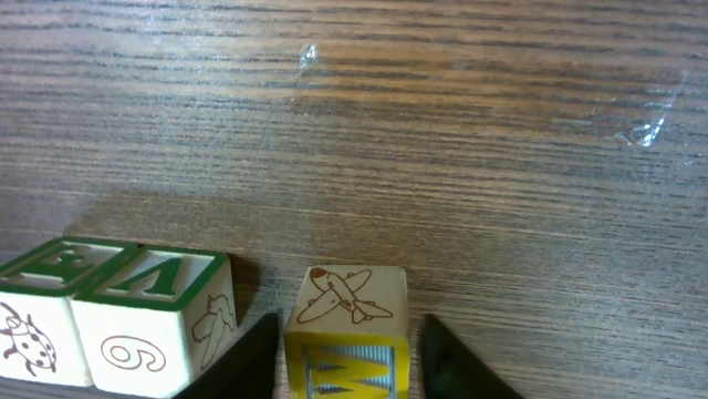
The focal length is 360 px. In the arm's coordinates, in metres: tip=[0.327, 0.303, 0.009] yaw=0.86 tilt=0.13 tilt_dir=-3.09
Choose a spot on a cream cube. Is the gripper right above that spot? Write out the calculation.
Cream cube: at (347, 358)
Spot straight below the gripper: (349, 330)
Error right in the image ≈ 0.001 m
Error up in the image ≈ 0.002 m
Image right, in the arm's axes = (cos(yaw), sin(yaw)) = (cos(0.86), sin(0.86)) = (0.652, 0.758)
Image up, in the arm's axes = (-sin(yaw), cos(yaw)) = (-0.758, 0.652)
Move = error right × image right + error up × image up = 0.001 × (0.652, 0.758) + 0.002 × (-0.758, 0.652) = (-0.001, 0.002) m
New position = tip + move = (0.327, 0.303) + (-0.001, 0.002) = (0.326, 0.305) m
Distance to move = √((-0.001)² + 0.002²) = 0.002 m
Lined up (within 0.02 m)? 0.002 < 0.02, so yes
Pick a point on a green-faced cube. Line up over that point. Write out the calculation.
Green-faced cube: at (156, 316)
Spot straight below the gripper: (349, 330)
Error right in the image ≈ -0.046 m
Error up in the image ≈ 0.009 m
Image right, in the arm's axes = (cos(yaw), sin(yaw)) = (cos(0.86), sin(0.86)) = (0.652, 0.758)
Image up, in the arm's axes = (-sin(yaw), cos(yaw)) = (-0.758, 0.652)
Move = error right × image right + error up × image up = -0.046 × (0.652, 0.758) + 0.009 × (-0.758, 0.652) = (-0.037, -0.029) m
New position = tip + move = (0.327, 0.303) + (-0.037, -0.029) = (0.290, 0.274) m
Distance to move = √((-0.037)² + (-0.029)²) = 0.047 m
Lined up already (within 0.02 m)? 0.047 ≥ 0.02, so no
